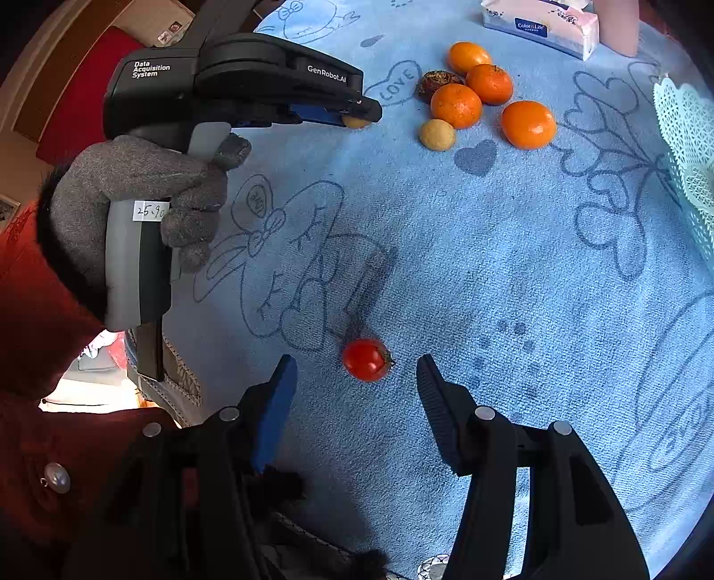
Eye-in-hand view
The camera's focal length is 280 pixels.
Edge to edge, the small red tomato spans one inch.
